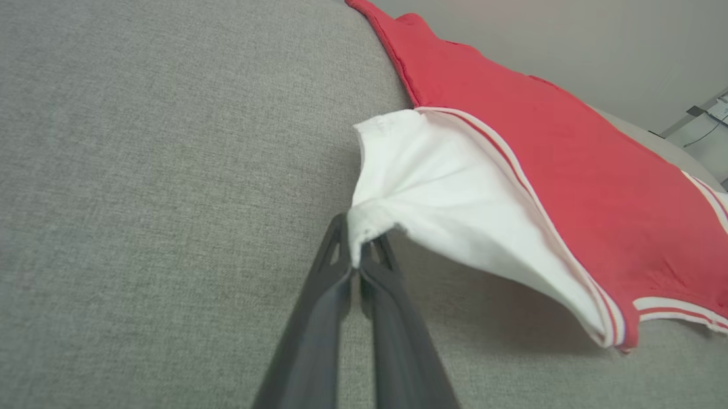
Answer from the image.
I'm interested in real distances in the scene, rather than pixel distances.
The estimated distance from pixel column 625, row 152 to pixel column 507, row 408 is 32.9 cm.
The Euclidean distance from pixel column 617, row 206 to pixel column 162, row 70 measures 35.5 cm.
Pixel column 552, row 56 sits 64.4 cm from the camera.
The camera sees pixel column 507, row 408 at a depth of 16.0 cm.
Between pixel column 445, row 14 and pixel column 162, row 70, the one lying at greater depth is pixel column 445, row 14.
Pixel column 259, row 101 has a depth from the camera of 19.7 cm.
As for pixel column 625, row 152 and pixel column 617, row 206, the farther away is pixel column 625, row 152.
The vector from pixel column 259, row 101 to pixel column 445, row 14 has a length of 52.5 cm.
